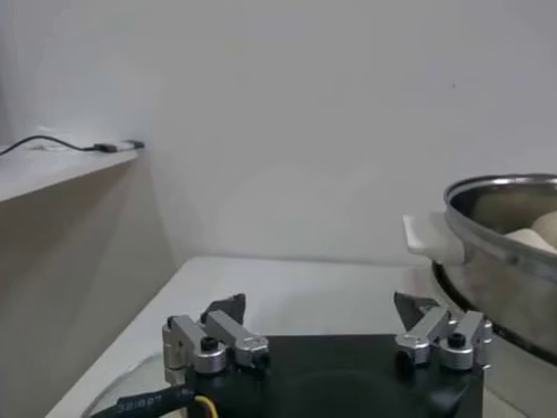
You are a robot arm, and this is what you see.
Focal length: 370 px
Operator: Looking at this photo, is the surface at 258,312 or the steamer at pixel 548,290 farther from where the picture was taken?
Robot: The surface at 258,312.
Operator: Looking at this photo, is the surface at 311,107 or the surface at 2,89 farther from where the picture was taken?
Robot: The surface at 2,89.
Operator: Looking at this photo, is the surface at 537,352 or the surface at 284,182 farther from where the picture was taken?
Robot: The surface at 284,182.
Operator: Depth estimate for the surface at 175,247, please.
Robot: Around 76.1cm.
Operator: how far is it the surface at 258,312 to the steamer at pixel 548,290
Robot: Around 40.4cm.
